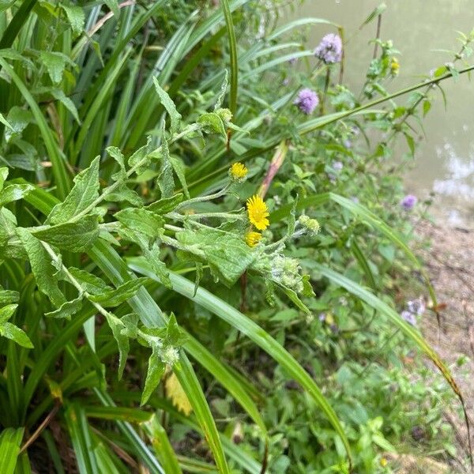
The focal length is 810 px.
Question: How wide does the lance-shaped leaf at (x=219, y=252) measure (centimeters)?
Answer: Best guess: 4.0 centimeters.

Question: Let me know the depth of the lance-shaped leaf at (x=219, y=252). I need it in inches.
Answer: 29.9 inches, roughly.

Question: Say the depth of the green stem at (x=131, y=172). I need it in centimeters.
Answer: That's 82.0 centimeters.

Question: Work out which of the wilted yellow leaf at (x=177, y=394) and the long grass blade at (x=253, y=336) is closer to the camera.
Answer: The long grass blade is nearer the lens.

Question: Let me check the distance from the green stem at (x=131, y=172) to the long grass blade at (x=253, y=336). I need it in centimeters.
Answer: They're about 31.0 centimeters apart.

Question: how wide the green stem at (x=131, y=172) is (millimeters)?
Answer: roughly 5 millimeters

